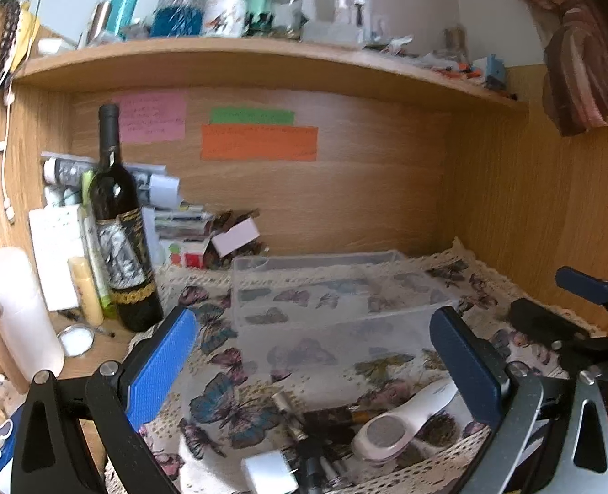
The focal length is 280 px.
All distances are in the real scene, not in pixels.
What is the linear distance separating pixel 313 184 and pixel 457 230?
1.073ft

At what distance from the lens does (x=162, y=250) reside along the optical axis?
0.362 m

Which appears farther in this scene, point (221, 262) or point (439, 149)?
point (439, 149)

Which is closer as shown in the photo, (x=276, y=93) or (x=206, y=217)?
(x=206, y=217)

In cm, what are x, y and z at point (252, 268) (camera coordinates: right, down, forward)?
(-7.6, 3.2, 41.0)

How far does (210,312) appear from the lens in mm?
362

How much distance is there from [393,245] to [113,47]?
1.995 ft

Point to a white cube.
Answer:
[267,475]

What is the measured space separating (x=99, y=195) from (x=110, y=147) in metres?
0.056

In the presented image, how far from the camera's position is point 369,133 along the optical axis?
495 mm

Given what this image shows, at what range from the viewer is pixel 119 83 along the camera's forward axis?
0.300 meters

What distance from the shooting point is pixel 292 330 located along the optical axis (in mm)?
256

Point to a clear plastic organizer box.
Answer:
(326, 294)

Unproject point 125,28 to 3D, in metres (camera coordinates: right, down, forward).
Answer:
(-0.203, -0.235, 0.190)

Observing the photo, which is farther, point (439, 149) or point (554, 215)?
point (439, 149)

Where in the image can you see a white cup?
(16, 313)

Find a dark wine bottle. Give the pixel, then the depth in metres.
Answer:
[123,231], 0.272 metres

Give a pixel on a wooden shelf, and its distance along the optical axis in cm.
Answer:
(267,56), 23.7 cm

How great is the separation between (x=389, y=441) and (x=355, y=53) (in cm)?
36.0

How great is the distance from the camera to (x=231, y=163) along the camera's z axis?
455 mm

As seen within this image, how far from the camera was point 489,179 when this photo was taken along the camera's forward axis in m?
0.442

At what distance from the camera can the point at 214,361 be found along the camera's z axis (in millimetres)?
287
